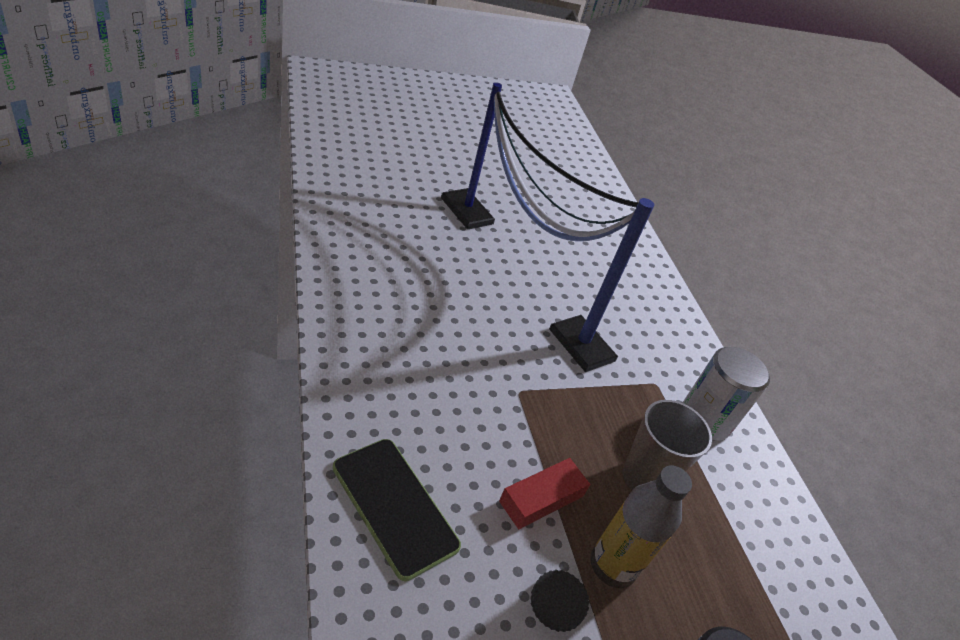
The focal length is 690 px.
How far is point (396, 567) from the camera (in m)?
0.69
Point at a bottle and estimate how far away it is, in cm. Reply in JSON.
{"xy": [641, 528], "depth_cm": 66.0}
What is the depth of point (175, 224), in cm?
238.6
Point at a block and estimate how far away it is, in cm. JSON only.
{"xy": [543, 493], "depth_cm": 76.7}
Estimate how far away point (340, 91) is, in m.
1.36
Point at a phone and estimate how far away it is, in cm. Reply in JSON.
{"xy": [396, 509], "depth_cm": 73.8}
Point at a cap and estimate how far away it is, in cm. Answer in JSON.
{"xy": [559, 600], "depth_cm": 69.9}
